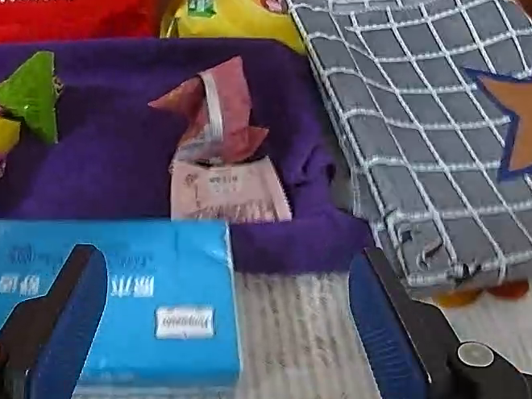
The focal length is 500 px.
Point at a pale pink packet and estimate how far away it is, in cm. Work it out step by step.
Location: (247, 193)
Edges: (171, 192), (283, 189)
Span in the image = sqrt((283 - 171)^2 + (192 - 189)^2) = 112 px
Physical span ≈ 7.5 cm
Distance from the camera = focal length * physical span / span in the image = 500 * 7.5 / 112 = 33.5 cm
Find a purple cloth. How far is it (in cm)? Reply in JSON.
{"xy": [108, 164], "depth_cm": 35.7}
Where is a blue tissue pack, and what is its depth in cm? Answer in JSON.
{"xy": [167, 334], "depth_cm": 20.8}
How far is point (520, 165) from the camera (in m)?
0.350
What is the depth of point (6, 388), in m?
0.067
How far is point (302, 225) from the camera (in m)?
0.286
